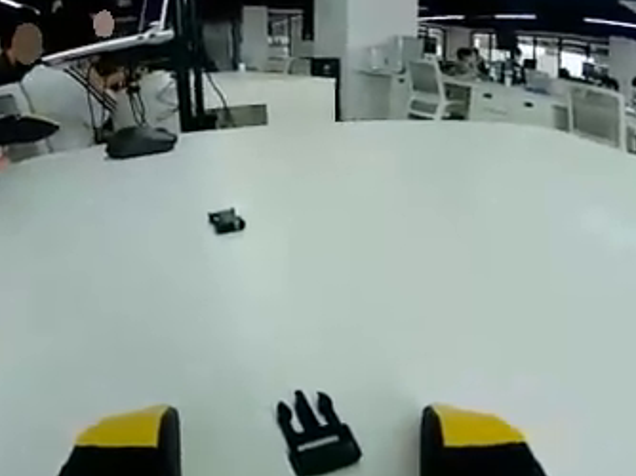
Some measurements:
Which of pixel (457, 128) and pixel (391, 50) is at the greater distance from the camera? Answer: Pixel (391, 50)
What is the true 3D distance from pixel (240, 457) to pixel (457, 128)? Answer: Around 725 mm
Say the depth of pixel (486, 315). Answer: Around 187 mm
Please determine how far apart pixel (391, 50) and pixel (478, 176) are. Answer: Around 4248 mm
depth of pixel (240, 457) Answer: Around 116 mm
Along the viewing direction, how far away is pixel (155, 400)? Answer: Around 135 mm
